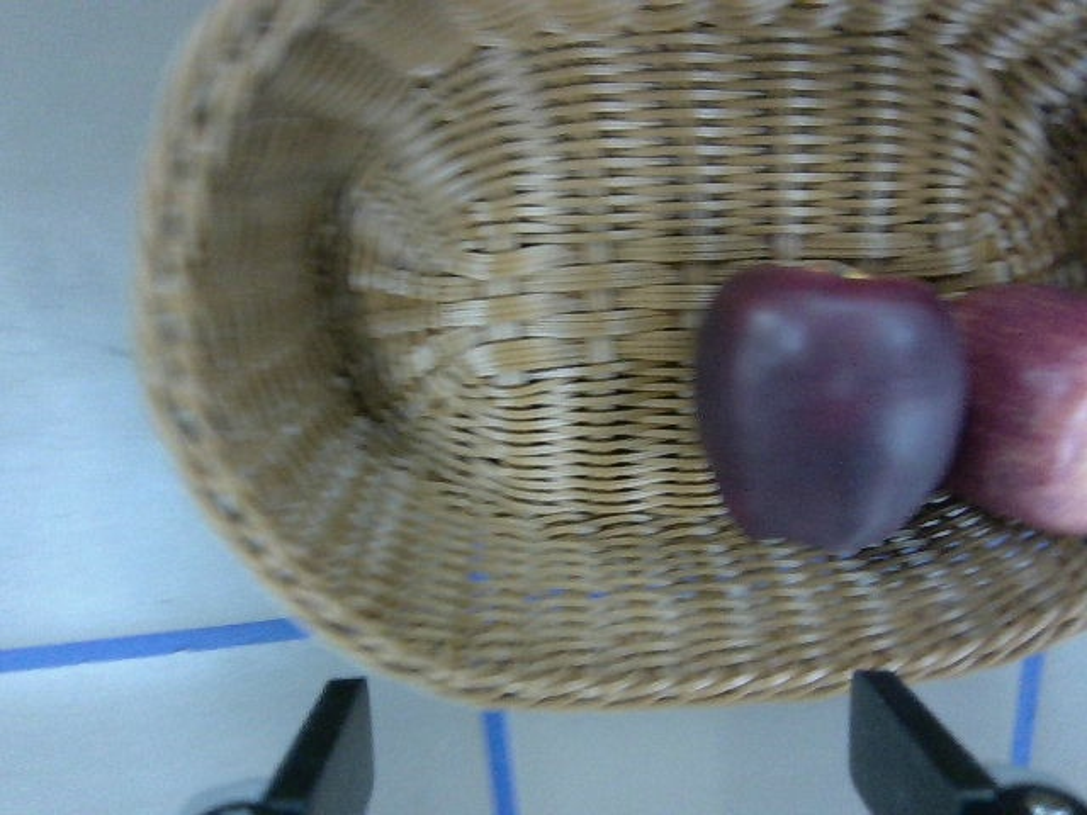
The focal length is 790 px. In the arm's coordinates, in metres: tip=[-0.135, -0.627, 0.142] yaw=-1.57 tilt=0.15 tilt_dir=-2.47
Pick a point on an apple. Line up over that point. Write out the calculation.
Apple: at (833, 374)
Spot straight below the gripper: (545, 486)
Gap right in the image ≈ 0.077 m
Gap up in the image ≈ 0.049 m
Image right, in the arm's axes = (cos(yaw), sin(yaw)) = (cos(-1.57), sin(-1.57)) = (0.001, -1.000)
Image up, in the arm's axes = (-sin(yaw), cos(yaw)) = (1.000, 0.001)
Move = gap right · image right + gap up · image up = 0.077 · (0.001, -1.000) + 0.049 · (1.000, 0.001) = (0.049, -0.077) m
Target = tip + move = (-0.135, -0.627) + (0.049, -0.077) = (-0.086, -0.704) m
Length of the move = √(0.049² + (-0.077)²) = 0.091 m
Lined up to begin with (within 0.02 m)? 0.091 ≥ 0.02, so no
